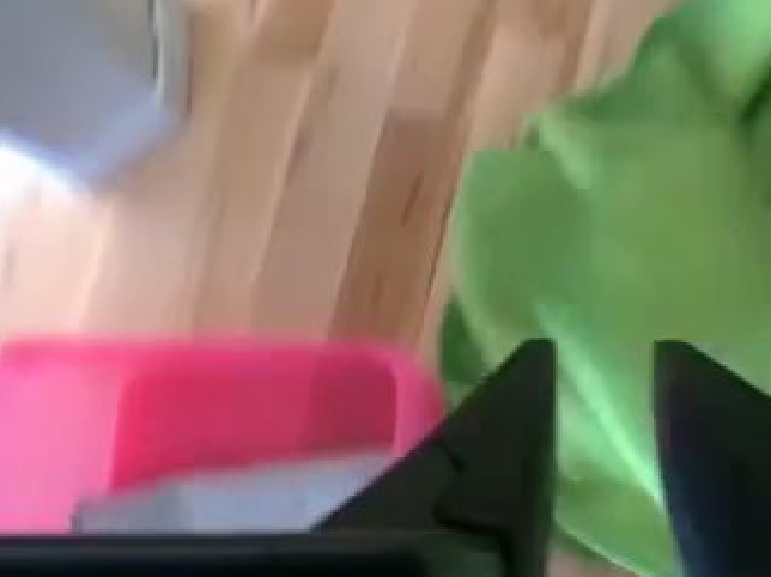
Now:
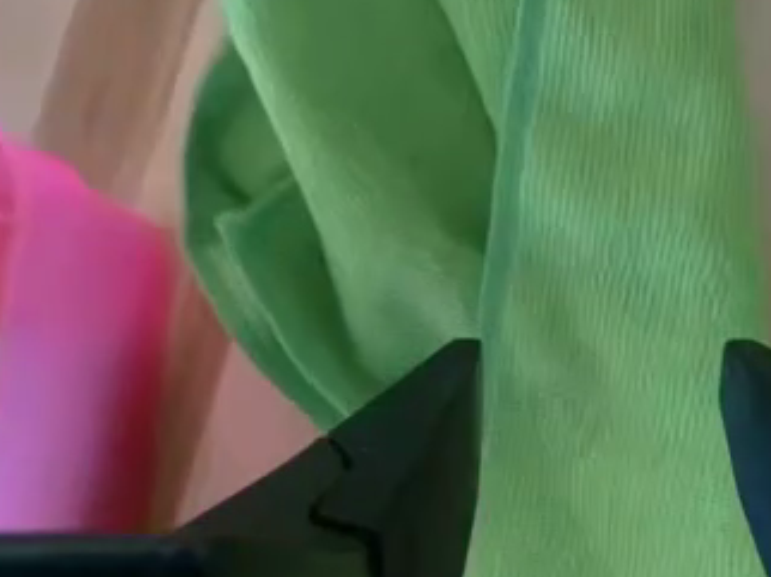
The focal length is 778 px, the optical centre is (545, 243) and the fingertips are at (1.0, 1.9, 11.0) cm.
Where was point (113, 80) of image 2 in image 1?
[390, 272]
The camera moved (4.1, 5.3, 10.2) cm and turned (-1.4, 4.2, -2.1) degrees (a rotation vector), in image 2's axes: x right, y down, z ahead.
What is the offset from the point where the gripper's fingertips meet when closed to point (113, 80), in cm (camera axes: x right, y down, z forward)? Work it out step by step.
Same point in image 1: (390, 272)
Lens distortion: small
With the camera's turn undone = (390, 272) rotated by (1.4, -4.2, 2.1) degrees = (329, 246)
Parallax in x = 329 - 113 = 216 px
Pixels from centre = 329 - 545 = -216 px
Depth = (focal length * move right - pixels from centre * move ahead) / parallax = (778 * 4.1 - (-216) * 10.2) / 216 = (3189.8 - (-2203.2)) / 216 = 5393 / 216 = 25.0 cm
Right of the camera = (x - centre x) * depth / focal length = (113 - 545) * 25.0 / 778 = -13.9 cm
Down from the camera = (y - centre y) * depth / focal length = (80 - 243) * 25.0 / 778 = -5.2 cm
From the fingertips = (right, down, depth) - fingertips = (-13.9, -5.2, 25.0) - (1.0, 1.9, 11.0) = (-14.9, -7.1, 14.0) cm
Would the fingertips close on that exact spot? no
